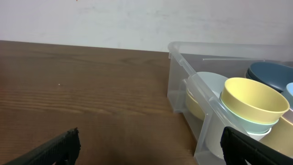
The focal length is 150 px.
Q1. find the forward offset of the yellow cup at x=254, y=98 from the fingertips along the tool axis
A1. 4.6 inches

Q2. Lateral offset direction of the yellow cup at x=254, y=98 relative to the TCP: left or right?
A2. right

